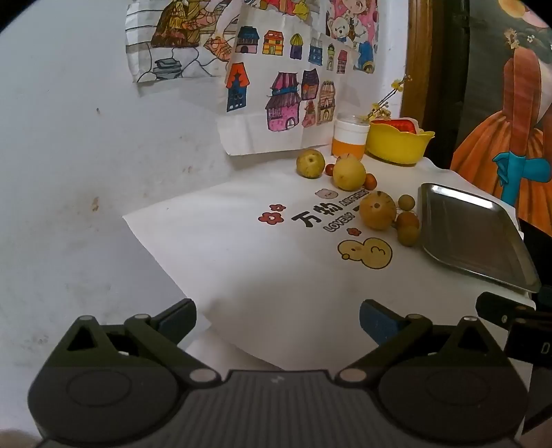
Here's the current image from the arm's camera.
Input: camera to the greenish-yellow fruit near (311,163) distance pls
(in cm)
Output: 42.3 centimetres.
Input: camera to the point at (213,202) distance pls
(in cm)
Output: 35.4 centimetres.
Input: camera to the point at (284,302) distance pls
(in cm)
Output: 21.3 centimetres.
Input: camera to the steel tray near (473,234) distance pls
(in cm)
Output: 32.9 centimetres.
